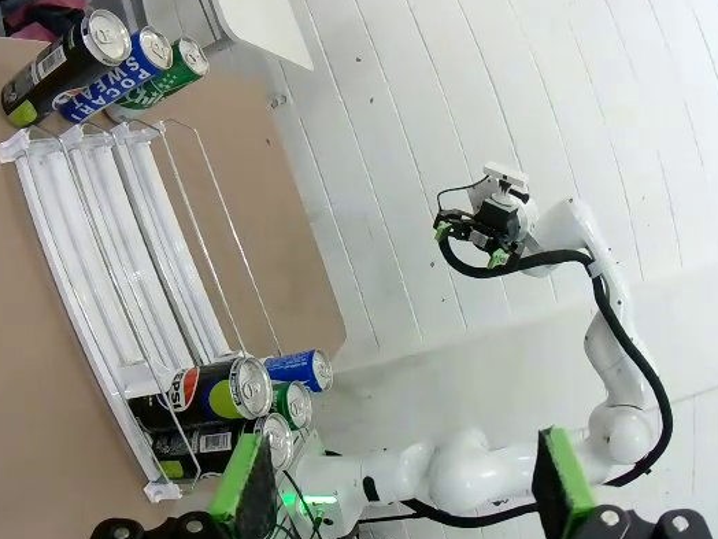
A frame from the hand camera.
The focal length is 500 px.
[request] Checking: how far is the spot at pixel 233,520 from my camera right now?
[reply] Roughly 0.10 meters.
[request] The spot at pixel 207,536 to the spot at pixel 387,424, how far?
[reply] Roughly 2.14 meters.
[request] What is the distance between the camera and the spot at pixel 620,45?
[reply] Roughly 1.59 meters.
